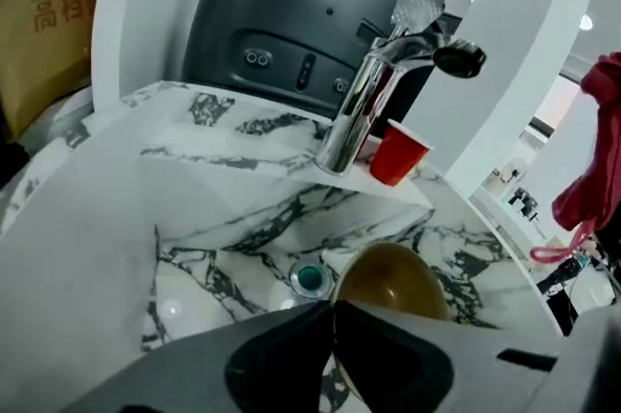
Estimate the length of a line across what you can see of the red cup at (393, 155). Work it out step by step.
Physical size ≈ 5.6 cm
Opposite edges: (379, 145), (413, 169)
Apparent size = √((413 − 379)² + (169 − 145)²) = 42 px
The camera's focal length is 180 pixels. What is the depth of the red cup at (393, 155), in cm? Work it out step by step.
Depth = focal length × physical size ÷ apparent size = 180 × 5.6 ÷ 42 = 24.0 cm
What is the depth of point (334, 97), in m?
0.456
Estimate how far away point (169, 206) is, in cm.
15.1
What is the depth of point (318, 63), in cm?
37.2
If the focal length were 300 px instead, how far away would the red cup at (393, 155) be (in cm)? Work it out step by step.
Depth = focal length × physical size ÷ apparent size = 300 × 5.6 ÷ 42 = 40.0 cm
